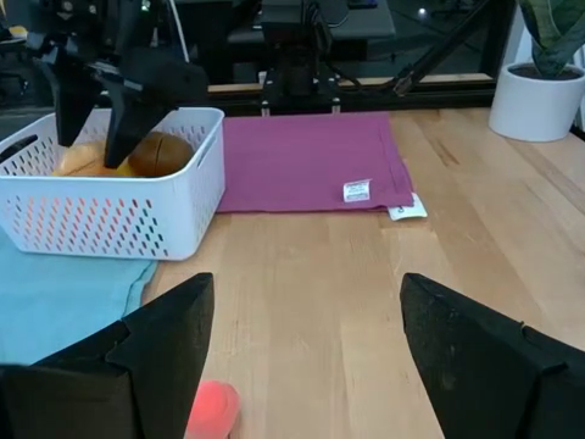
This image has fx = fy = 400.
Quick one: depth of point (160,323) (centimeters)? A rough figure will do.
7cm.

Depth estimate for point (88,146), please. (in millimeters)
345mm.

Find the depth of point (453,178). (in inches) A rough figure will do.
17in.

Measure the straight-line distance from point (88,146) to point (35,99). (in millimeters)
3614mm.

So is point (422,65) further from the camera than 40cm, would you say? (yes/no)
Yes.

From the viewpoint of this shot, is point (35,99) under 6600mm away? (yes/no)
Yes.

